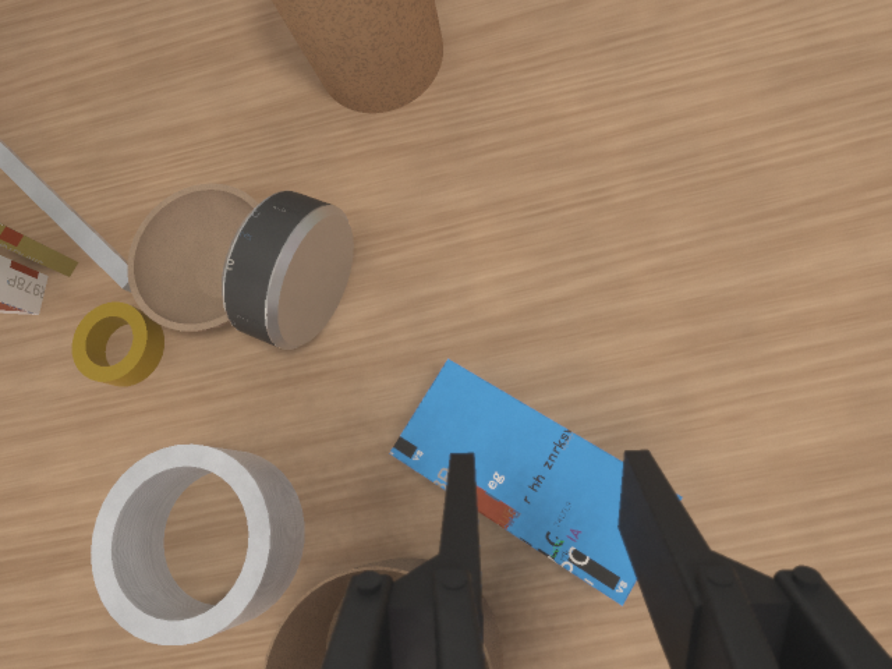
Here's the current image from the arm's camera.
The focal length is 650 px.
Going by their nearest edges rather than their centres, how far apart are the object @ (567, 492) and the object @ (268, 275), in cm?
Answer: 8 centimeters
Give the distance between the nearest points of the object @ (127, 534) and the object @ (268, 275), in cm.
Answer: 6 centimeters
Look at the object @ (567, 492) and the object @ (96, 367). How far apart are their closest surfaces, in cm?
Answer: 18 centimeters
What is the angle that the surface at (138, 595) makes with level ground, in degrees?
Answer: 90°
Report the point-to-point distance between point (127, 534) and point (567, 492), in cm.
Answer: 24 centimeters
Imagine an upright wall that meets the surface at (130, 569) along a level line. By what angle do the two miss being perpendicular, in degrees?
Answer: 90°
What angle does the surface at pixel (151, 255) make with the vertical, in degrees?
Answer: 32°
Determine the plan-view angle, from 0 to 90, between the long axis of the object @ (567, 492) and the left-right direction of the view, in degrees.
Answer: 32°
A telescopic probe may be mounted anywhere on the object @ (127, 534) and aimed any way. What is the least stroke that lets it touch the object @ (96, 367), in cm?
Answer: 6 centimeters
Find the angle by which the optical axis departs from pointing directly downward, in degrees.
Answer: 17°
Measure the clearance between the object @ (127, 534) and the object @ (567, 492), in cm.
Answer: 7 centimeters
